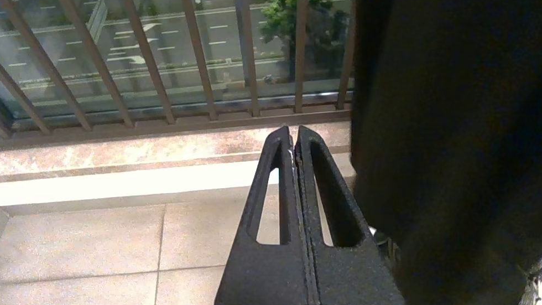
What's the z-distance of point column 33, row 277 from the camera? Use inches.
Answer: 44.2 inches
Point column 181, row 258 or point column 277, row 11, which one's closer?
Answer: point column 277, row 11
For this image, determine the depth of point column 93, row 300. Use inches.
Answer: 42.3 inches
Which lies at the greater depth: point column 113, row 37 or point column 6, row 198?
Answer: point column 6, row 198
